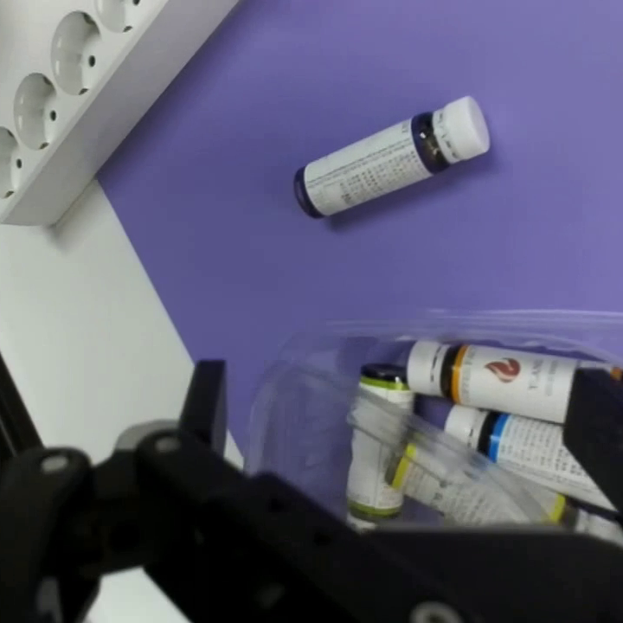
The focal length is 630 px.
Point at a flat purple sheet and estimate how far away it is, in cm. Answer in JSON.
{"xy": [538, 225], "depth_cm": 24.3}
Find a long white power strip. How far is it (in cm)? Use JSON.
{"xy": [123, 117], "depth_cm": 34.0}
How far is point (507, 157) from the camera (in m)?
0.246
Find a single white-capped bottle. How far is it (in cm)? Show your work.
Location: (373, 168)
Edge pixels: (298, 199), (485, 120)
Size in pixels = √((485 − 298)² + (199 − 120)²) = 203 px
True size ≈ 8.0 cm
Depth = focal length × true size / size in pixels = 630 × 8.0 / 203 = 24.8 cm
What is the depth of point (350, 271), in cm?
28.9
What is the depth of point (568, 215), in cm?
23.6
